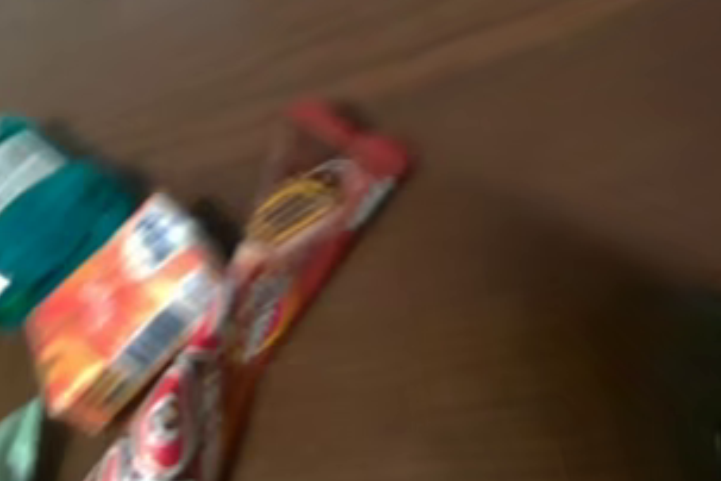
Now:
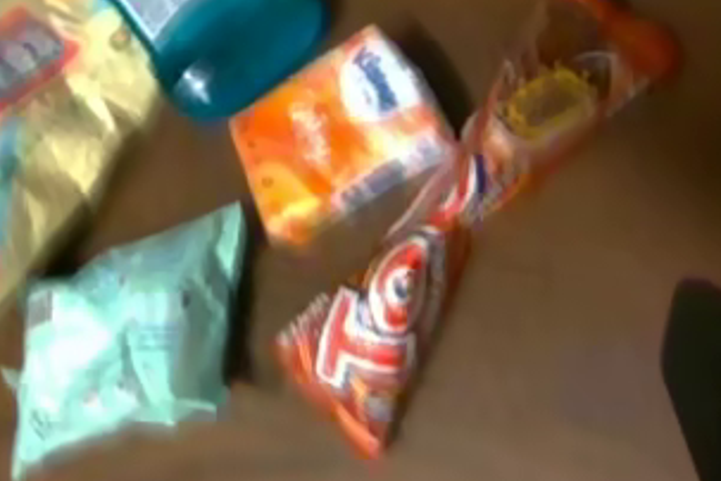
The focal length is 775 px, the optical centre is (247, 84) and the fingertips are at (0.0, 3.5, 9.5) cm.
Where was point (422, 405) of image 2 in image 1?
out of view
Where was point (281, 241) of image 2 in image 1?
[72, 416]
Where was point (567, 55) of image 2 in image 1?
[307, 168]
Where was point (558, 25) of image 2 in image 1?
[301, 148]
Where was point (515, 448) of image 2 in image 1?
out of view
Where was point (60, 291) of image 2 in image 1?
out of view
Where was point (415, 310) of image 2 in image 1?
[186, 449]
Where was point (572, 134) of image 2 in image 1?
[320, 233]
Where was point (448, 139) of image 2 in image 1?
[219, 270]
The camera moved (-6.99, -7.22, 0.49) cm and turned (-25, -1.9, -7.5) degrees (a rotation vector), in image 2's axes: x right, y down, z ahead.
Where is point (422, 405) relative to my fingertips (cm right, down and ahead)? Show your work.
Match in image 1: out of view, so can't triangulate
Depth by eye ≈ 25.3 cm
Right of the camera = (x - centre x) · depth / focal length = (422 - 247) · 25.3 / 775 = 5.7 cm
Down from the camera = (y - centre y) · depth / focal length = (405 - 84) · 25.3 / 775 = 10.5 cm
From the fingertips = (right, down, depth) - fingertips = (5.7, 10.5, 25.3) - (0.0, 3.5, 9.5) = (5.7, 7.0, 15.8) cm
Between the fingers? no
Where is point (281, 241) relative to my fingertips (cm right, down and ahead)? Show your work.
Match in image 1: (72, 416)
Lens distortion: small
Without the rotation = (72, 416) rotated by (25, 1.9, 7.5) degrees = (94, 38)
Shift in y = 38 - 241 = -203 px
Pixels from centre = 38 - 84 = -46 px
Depth = (focal length · move down - pixels from centre · move ahead) / shift = (775 · (-7.22) - (-46) · 0.49) / (-203) = (-5595.5 - (-22.54)) / (-203) = -5572.96 / (-203) = 27.5 cm
Right of the camera = (x - centre x) · depth / focal length = (281 - 247) · 27.5 / 775 = 1.2 cm
Down from the camera = (y - centre y) · depth / focal length = (241 - 84) · 27.5 / 775 = 5.6 cm
From the fingertips = (right, down, depth) - fingertips = (1.2, 5.6, 27.5) - (0.0, 3.5, 9.5) = (1.2, 2.1, 18.0) cm
Between the fingers? no
